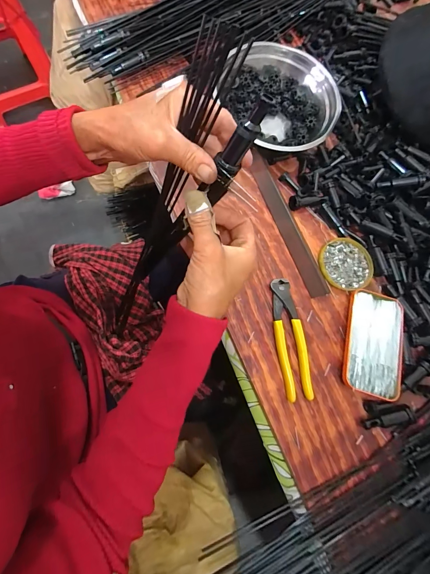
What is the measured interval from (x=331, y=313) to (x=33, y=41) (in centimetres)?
139.6

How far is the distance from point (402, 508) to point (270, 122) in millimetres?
606

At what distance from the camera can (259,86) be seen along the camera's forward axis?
1.682 feet

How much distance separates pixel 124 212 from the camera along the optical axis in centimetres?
114.2

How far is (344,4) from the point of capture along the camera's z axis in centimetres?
58.9

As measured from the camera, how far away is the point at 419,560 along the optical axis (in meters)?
0.432

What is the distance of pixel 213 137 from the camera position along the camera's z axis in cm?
24.9

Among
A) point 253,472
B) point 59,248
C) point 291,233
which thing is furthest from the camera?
point 253,472

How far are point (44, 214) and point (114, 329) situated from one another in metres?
0.885

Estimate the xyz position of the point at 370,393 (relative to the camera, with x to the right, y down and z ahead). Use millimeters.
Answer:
(205, 137, 451)

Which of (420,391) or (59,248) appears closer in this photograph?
(420,391)

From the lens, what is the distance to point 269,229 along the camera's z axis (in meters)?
0.484

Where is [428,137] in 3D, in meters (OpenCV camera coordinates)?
(0.377, -0.277, 0.537)

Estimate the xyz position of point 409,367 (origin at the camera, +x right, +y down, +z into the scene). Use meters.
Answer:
(0.275, 0.107, 0.481)

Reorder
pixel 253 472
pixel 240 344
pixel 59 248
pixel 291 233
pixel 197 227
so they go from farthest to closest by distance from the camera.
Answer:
pixel 253 472 > pixel 59 248 > pixel 291 233 > pixel 240 344 > pixel 197 227

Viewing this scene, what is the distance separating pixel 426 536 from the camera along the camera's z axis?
0.440m

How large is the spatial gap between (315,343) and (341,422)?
0.107 metres

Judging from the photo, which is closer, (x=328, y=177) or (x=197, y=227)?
(x=197, y=227)

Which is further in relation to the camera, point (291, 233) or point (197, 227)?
point (291, 233)

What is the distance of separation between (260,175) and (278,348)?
287mm

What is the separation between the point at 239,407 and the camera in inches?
44.57

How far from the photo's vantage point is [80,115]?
231 mm

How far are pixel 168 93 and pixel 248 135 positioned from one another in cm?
7.9
